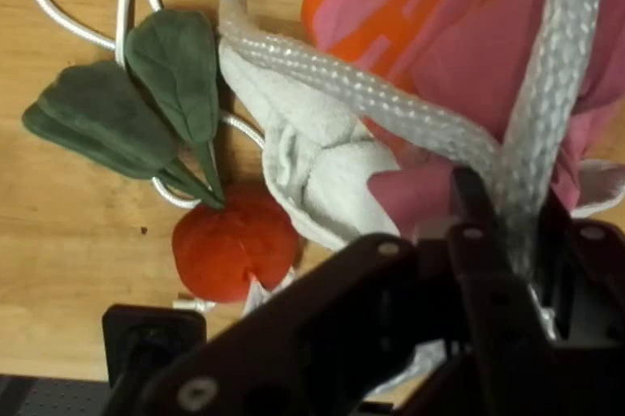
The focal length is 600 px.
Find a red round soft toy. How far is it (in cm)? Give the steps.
Position in the image: (235, 244)
Opposite edges: (182, 280), (287, 214)
Apparent span = √((287 - 182)² + (280 - 214)²) = 124 px
Physical span ≈ 7.3 cm
Depth = focal length × physical span / apparent span = 600 × 7.3 / 124 = 35.3 cm
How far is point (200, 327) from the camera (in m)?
0.460
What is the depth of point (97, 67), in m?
0.349
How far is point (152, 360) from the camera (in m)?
0.446
